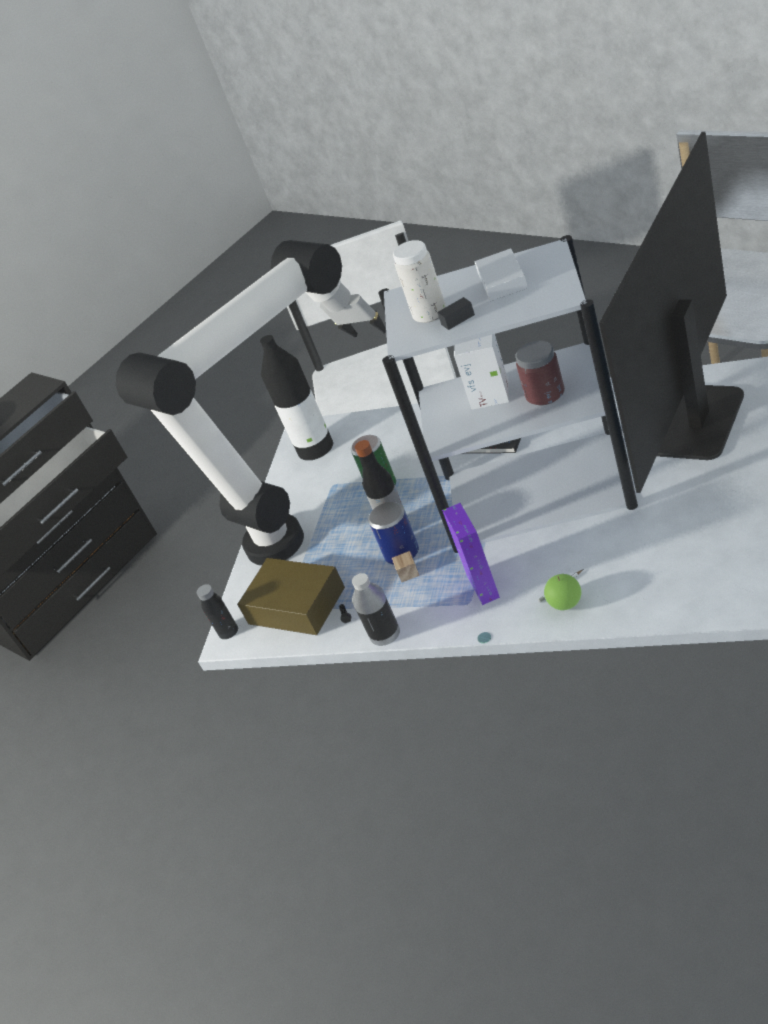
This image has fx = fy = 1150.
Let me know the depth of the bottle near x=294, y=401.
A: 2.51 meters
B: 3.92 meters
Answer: A
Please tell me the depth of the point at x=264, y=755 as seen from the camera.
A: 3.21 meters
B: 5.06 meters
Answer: A
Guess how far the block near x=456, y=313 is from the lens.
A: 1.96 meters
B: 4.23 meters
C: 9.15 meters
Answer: A
